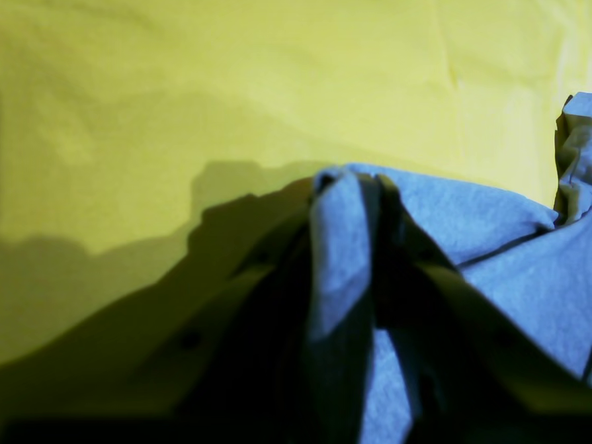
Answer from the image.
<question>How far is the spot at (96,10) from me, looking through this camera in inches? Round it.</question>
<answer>5</answer>
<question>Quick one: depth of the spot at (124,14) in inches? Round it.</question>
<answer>5</answer>
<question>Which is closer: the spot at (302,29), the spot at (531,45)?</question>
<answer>spot at (302,29)</answer>
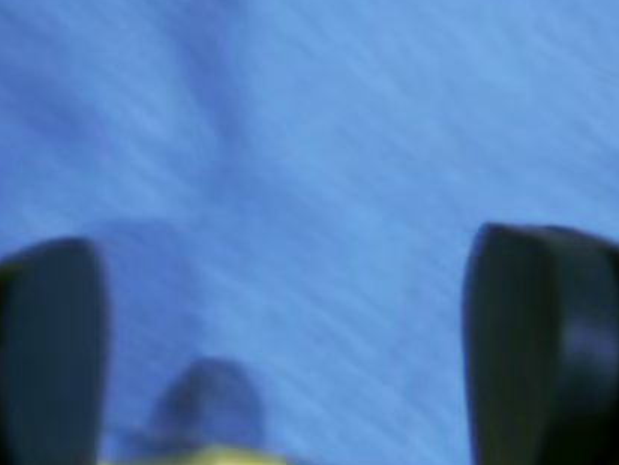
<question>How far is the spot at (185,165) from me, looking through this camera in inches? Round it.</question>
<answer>9</answer>
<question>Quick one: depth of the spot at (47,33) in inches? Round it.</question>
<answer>9</answer>
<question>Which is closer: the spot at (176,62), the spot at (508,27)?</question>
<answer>spot at (176,62)</answer>
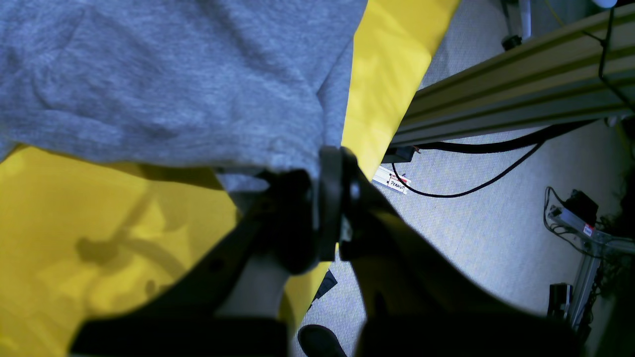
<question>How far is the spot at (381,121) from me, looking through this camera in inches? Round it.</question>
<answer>10</answer>
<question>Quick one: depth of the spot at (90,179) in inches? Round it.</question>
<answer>7</answer>
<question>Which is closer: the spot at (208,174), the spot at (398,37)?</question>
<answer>spot at (208,174)</answer>
